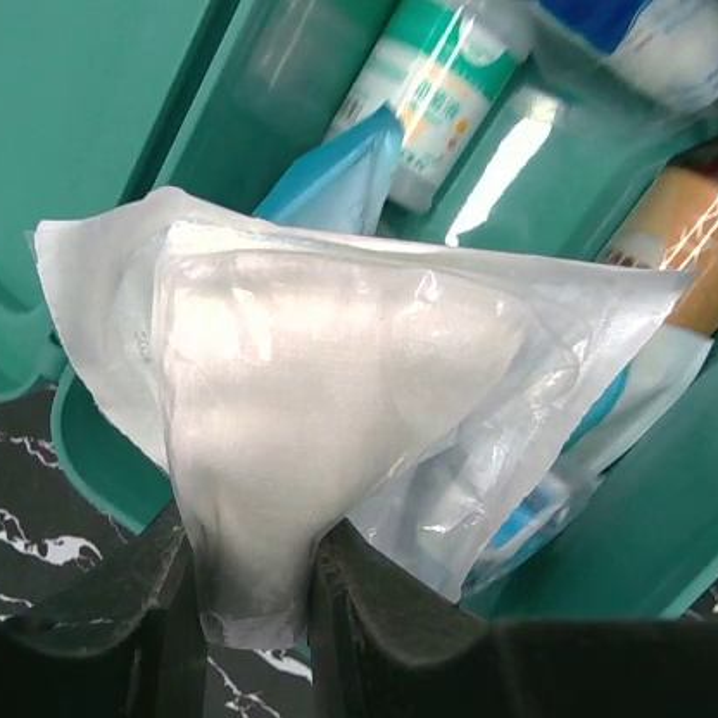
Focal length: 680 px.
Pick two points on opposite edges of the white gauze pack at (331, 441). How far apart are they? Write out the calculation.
Actual span ≈ 7.6 cm
Edges: (298, 639), (365, 239)
Apparent span = √((365 − 298)² + (639 − 239)²) = 406 px
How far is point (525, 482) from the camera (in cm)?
13.2
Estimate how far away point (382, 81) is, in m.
0.216
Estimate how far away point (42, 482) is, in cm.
34.8
